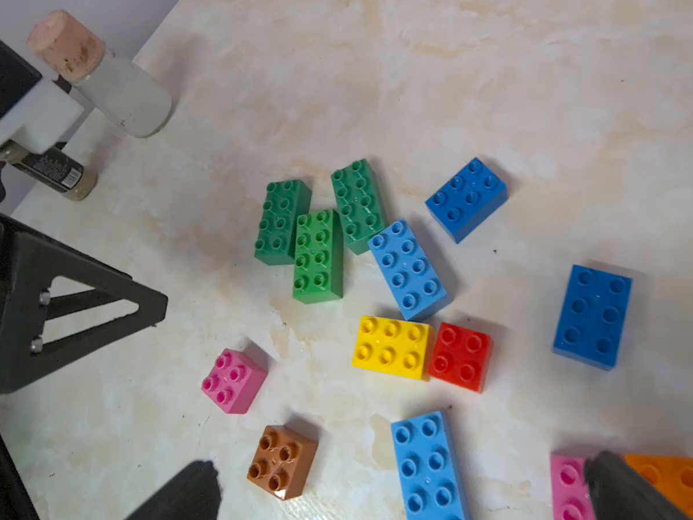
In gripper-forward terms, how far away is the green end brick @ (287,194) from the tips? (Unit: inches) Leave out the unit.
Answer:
10.0
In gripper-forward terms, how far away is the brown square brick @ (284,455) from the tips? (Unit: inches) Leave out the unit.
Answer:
4.2
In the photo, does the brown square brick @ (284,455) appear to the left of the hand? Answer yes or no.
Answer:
yes
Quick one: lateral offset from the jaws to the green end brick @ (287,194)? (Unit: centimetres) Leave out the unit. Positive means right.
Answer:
-10.2
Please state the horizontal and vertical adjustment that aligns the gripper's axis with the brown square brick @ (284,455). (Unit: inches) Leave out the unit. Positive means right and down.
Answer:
(-3.1, 4.9)
